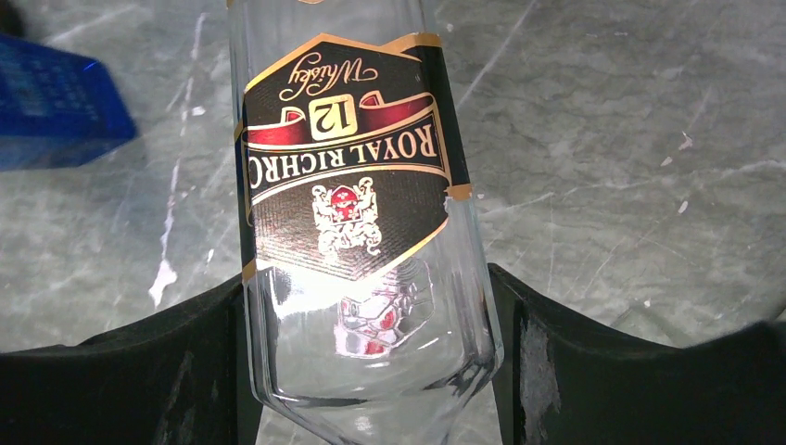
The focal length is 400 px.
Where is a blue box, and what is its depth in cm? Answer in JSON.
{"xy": [67, 122], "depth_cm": 23.2}
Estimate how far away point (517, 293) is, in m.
0.11
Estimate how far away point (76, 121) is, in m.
0.24
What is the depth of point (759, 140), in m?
0.24
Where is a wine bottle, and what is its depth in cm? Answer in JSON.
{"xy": [374, 349], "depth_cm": 9.7}
